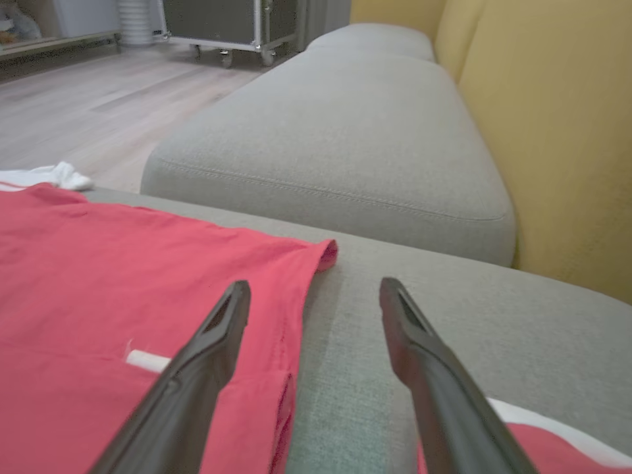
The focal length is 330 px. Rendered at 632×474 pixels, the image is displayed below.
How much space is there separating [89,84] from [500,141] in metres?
2.14

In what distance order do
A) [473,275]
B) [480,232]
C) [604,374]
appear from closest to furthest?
[604,374]
[473,275]
[480,232]

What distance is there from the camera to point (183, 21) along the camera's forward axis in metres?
2.24

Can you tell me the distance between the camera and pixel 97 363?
15.4 cm

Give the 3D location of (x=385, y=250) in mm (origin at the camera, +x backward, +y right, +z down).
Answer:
(-297, 63, 13)

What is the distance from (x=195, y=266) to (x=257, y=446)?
134 mm

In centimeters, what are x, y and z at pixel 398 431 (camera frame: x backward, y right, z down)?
(-15.0, 4.0, 9.4)

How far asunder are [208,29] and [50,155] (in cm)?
155.1

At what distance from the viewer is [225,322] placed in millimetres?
86

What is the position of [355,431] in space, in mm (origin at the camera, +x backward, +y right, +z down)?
(-147, 19, 92)

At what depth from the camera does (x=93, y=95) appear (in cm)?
170.2

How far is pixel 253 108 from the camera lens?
57.8 centimetres

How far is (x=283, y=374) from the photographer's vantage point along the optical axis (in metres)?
0.15

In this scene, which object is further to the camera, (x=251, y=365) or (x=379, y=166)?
(x=379, y=166)

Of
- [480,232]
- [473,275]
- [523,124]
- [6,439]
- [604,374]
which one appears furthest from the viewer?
[523,124]

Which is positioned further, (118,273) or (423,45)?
(423,45)

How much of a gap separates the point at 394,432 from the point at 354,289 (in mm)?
100

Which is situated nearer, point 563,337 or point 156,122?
point 563,337

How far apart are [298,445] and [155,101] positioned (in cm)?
191.4

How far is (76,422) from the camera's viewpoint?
134mm

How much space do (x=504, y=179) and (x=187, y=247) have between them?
523 millimetres

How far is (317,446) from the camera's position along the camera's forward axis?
0.14m

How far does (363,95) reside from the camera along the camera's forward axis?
0.69 metres
